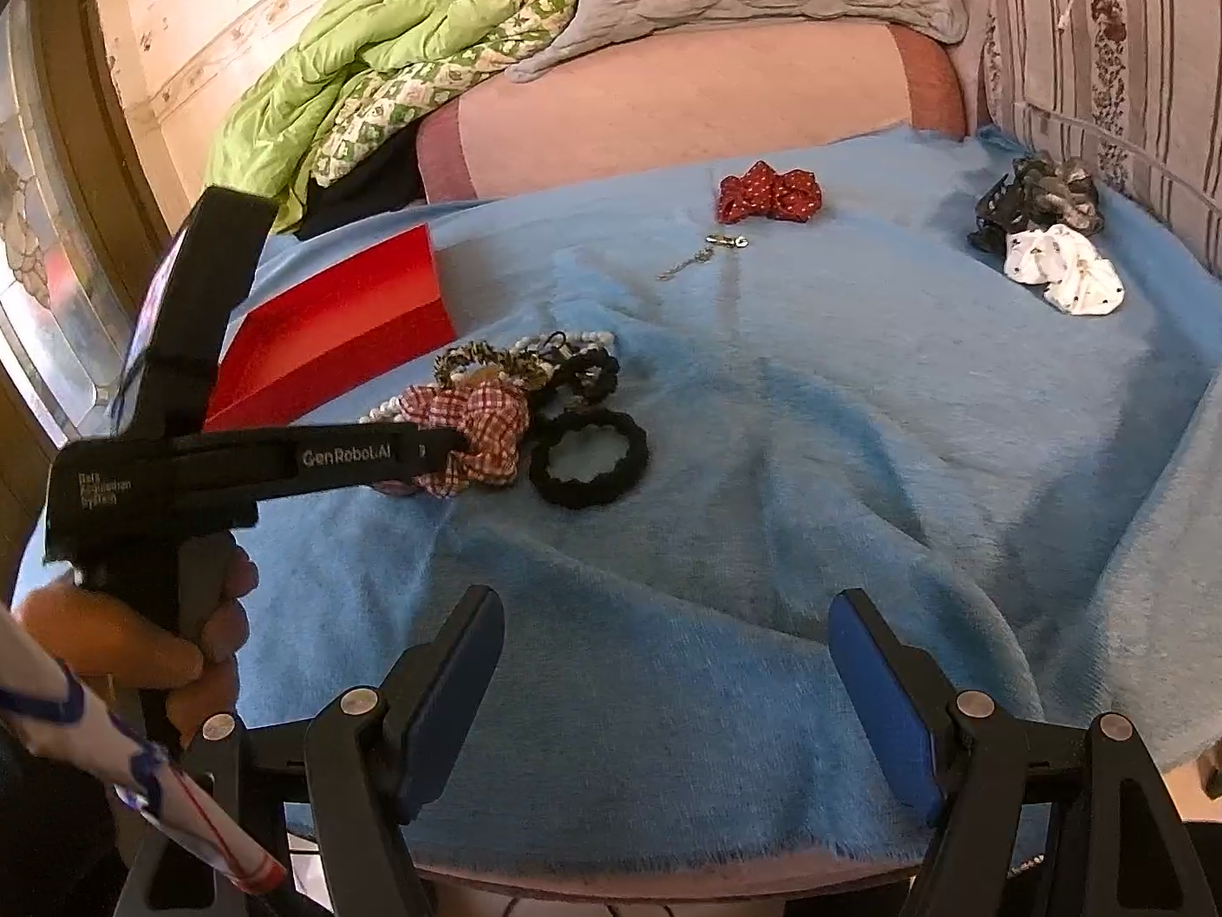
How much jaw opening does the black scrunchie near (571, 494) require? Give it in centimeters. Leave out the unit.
5.4
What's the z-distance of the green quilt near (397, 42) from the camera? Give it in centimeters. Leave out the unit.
54.9
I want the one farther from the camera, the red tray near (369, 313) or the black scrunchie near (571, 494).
red tray
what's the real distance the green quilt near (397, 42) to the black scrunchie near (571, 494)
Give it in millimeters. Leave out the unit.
804
